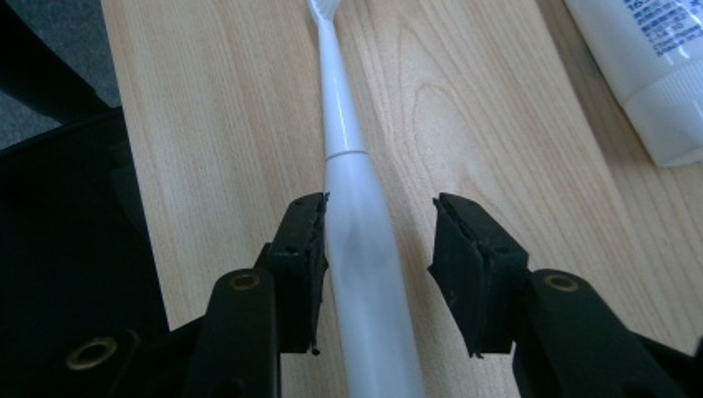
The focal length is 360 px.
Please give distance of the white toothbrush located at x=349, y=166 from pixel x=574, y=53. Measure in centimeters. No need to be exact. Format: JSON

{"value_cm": 11}

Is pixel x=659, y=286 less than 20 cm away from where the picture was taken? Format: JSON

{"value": true}

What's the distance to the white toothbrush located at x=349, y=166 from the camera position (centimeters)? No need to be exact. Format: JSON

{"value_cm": 13}

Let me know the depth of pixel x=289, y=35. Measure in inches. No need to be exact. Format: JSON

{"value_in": 6}

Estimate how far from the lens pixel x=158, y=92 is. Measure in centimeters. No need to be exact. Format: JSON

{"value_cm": 16}

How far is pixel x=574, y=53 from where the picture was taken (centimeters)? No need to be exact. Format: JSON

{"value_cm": 15}

